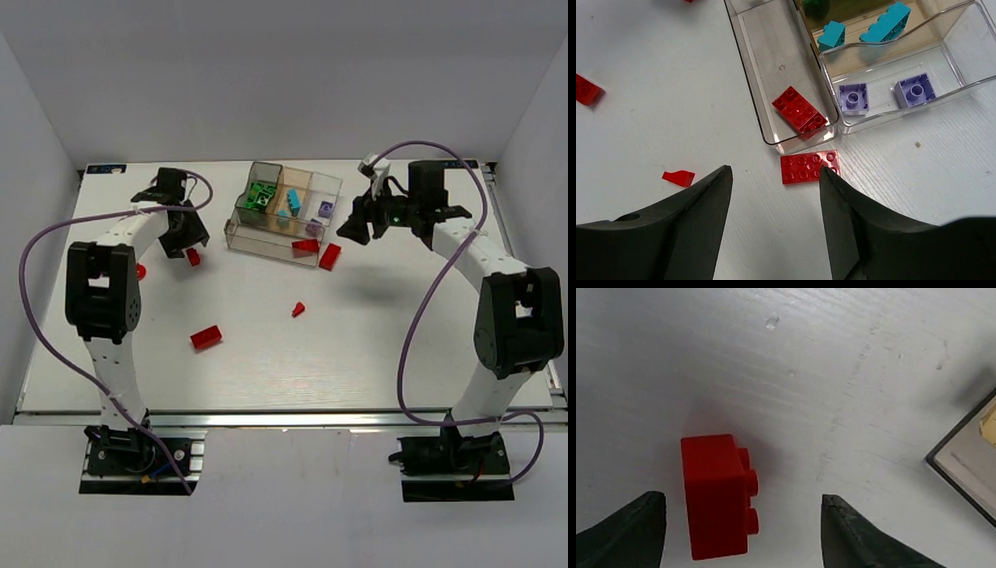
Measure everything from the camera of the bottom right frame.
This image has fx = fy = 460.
What's the biggest dimension of the small red brick seen at (716,497) (inches)?

1.7 inches or so.

Tell me if the small red brick seen at (716,497) would slide into a 0.47 inches opening without touching the sides.

no

The small red brick seen at (716,497) is how far from the camera (inches)?

The depth is 5.7 inches.

